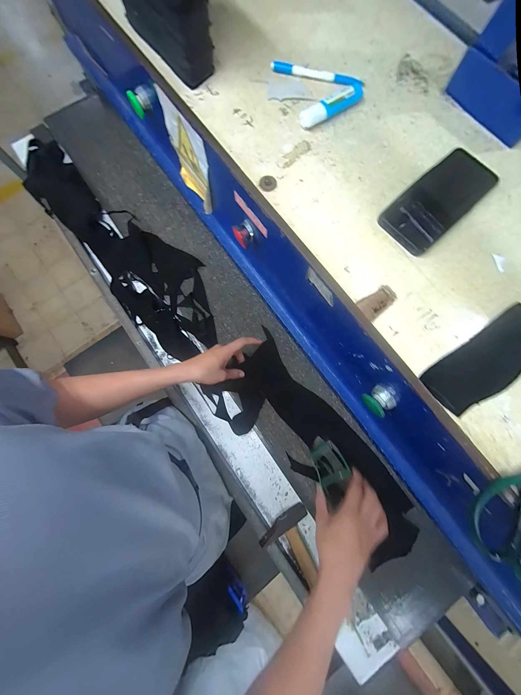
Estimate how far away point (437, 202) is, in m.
0.322
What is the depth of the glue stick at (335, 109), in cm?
35.3
